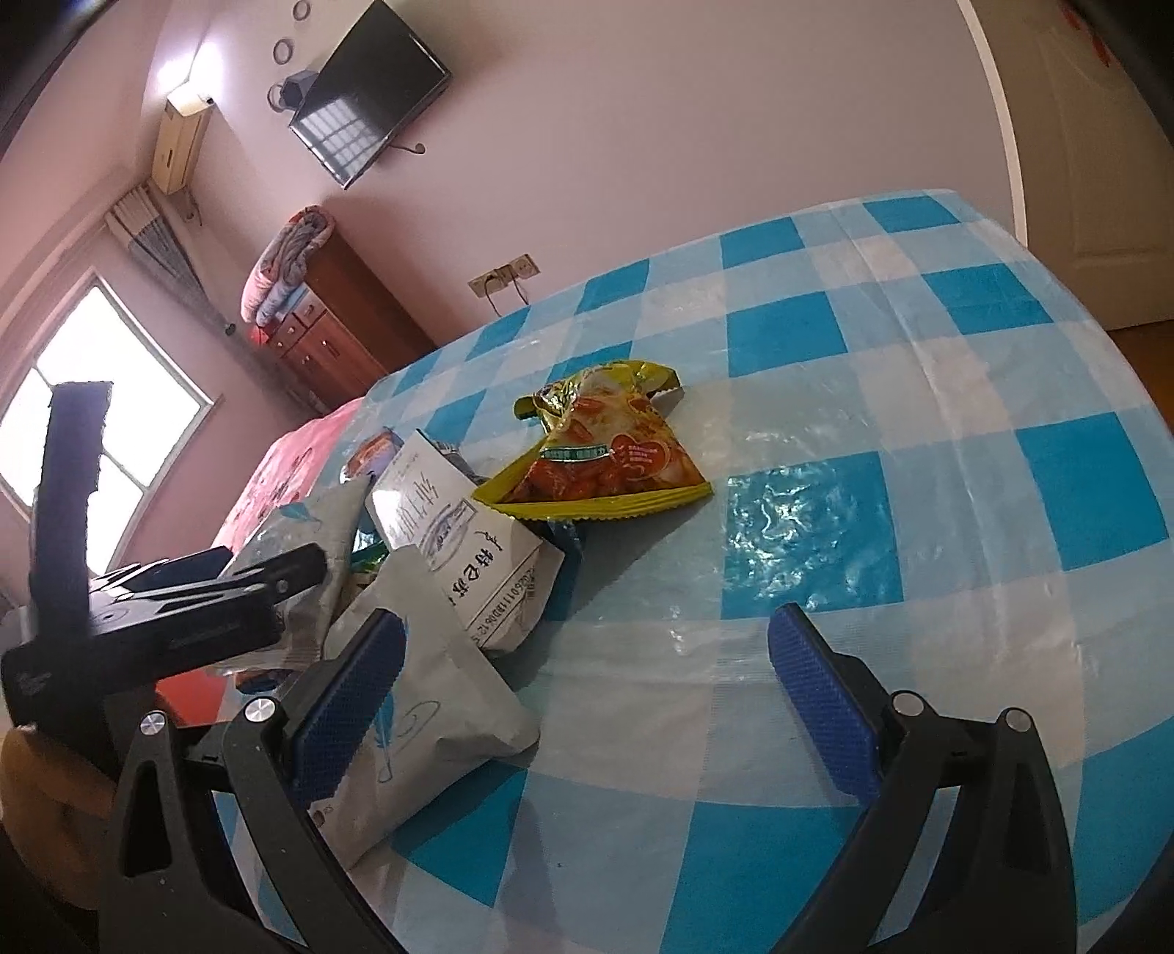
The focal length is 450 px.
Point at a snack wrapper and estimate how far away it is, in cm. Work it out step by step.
Position in the image: (609, 459)
Opposite edges: (490, 479), (669, 426)
Size in the image = √((669 - 490)² + (479 - 426)²) = 187 px
Physical size ≈ 7.2 cm
Depth = focal length × physical size / size in the image = 450 × 7.2 / 187 = 17.3 cm
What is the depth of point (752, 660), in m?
0.119
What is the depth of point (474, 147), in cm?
113.7
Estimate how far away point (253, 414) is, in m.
2.224
